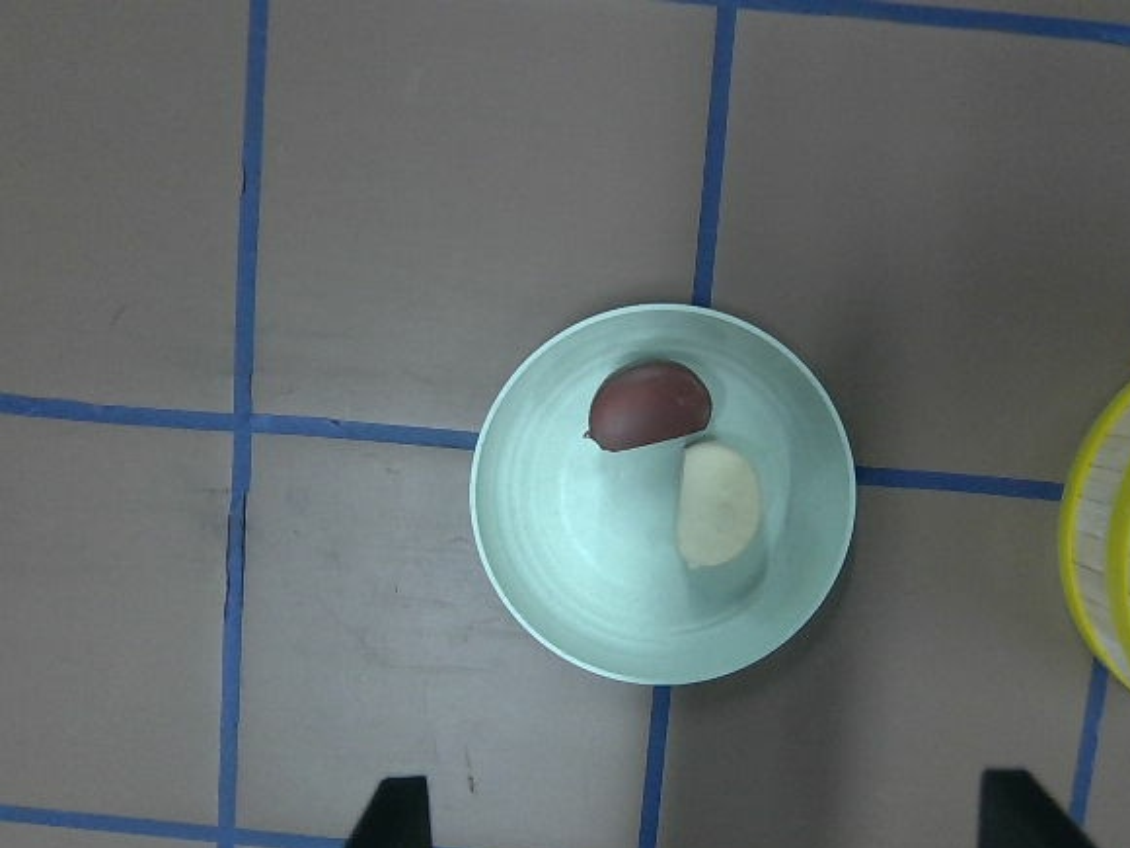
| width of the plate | 0.20m. |
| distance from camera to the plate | 0.49m. |
